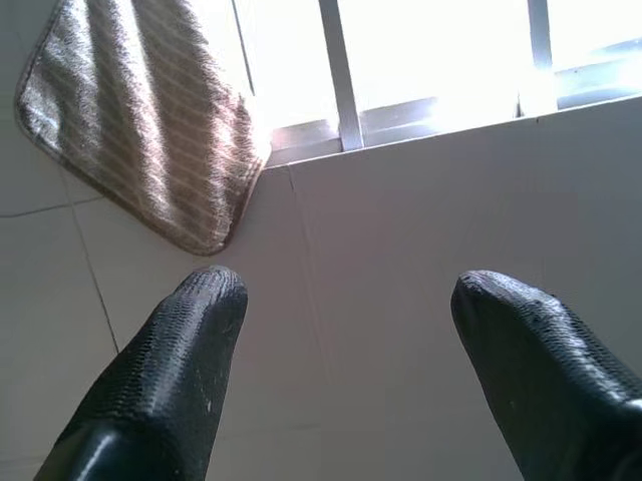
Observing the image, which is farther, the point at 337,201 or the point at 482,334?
the point at 337,201

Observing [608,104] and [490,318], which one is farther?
[608,104]

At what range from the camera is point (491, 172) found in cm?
30.5

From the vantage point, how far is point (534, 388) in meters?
0.07

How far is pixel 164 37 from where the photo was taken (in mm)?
323

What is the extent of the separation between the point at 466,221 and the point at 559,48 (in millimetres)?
195

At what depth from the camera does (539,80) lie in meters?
0.34

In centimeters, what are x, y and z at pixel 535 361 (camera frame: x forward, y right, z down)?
(6.9, 3.6, 2.0)

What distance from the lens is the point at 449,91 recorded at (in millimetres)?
378

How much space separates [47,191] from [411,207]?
298 mm

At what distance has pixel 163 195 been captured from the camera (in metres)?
0.32

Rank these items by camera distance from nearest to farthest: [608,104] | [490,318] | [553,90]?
[490,318]
[608,104]
[553,90]

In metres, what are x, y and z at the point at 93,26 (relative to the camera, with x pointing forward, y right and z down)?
(0.307, -0.175, -0.162)

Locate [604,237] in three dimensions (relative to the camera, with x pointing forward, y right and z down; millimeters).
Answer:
(305, 210, -2)

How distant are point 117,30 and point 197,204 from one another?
0.483 ft

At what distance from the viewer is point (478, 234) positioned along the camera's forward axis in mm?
315

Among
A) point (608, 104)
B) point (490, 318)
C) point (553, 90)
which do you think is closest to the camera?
point (490, 318)

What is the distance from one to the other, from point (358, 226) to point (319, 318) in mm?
84

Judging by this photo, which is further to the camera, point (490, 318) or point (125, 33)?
point (125, 33)

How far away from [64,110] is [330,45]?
216 mm

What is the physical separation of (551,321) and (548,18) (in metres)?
0.36

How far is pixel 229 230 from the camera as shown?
1.050ft

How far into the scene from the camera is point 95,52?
1.011 ft
